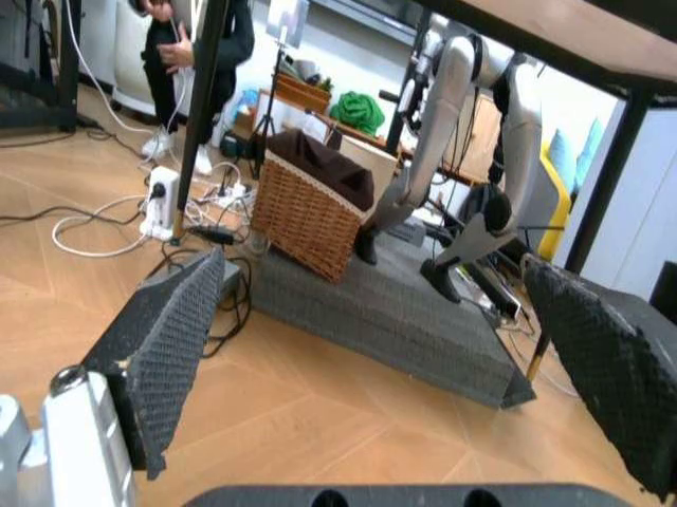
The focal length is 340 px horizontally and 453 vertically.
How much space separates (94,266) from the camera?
2.838ft

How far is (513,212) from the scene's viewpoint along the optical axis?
1.02m

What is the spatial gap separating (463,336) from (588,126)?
216.8 cm

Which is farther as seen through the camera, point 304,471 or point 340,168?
point 340,168

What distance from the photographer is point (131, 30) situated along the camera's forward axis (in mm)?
1998

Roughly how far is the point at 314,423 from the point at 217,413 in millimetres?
197

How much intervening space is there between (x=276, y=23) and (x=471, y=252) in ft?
4.70

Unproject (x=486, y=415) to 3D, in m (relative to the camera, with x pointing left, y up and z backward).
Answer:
(-0.416, -0.337, -0.942)

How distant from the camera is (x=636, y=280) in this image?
139.3 cm

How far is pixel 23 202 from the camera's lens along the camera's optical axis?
38.77 inches

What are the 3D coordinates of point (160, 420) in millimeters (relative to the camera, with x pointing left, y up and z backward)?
(43, -31, -83)

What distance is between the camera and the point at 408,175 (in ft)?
3.40

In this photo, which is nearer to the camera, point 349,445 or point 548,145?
point 349,445

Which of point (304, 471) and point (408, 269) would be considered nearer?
point (304, 471)

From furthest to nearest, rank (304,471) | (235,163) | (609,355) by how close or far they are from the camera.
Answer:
(235,163) > (304,471) > (609,355)

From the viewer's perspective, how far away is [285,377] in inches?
31.17

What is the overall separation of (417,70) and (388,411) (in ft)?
2.62

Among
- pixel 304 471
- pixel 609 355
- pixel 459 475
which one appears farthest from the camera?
pixel 459 475

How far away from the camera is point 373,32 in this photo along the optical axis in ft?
7.80

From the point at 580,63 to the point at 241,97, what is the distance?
202.0cm

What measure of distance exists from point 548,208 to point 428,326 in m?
1.46

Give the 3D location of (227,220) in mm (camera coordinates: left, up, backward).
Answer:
(442, 103, -1406)

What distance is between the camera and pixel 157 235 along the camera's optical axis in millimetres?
1084
